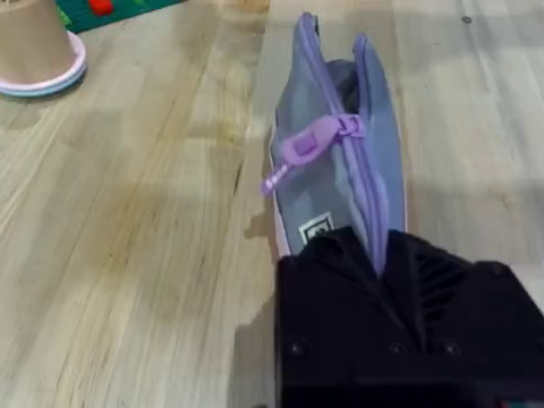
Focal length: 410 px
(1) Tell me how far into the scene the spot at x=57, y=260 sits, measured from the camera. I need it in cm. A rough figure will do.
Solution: 25cm
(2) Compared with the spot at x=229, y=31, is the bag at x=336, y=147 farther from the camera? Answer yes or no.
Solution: no
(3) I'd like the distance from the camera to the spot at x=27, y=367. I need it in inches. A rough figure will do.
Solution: 8in
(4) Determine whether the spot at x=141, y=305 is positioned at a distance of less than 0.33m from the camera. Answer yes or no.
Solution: yes
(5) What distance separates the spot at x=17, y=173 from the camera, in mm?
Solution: 281mm
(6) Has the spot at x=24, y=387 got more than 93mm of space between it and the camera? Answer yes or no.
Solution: yes
